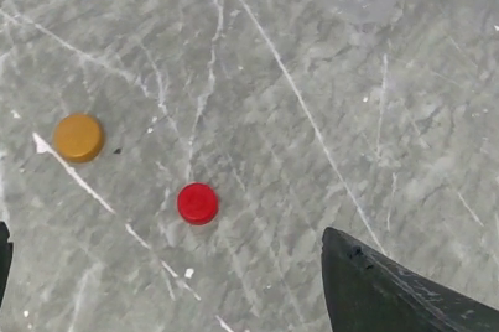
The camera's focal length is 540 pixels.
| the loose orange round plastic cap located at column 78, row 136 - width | 4.3 centimeters |
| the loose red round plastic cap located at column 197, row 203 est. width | 3.1 centimeters |
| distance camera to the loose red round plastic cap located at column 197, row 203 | 41.3 centimeters |
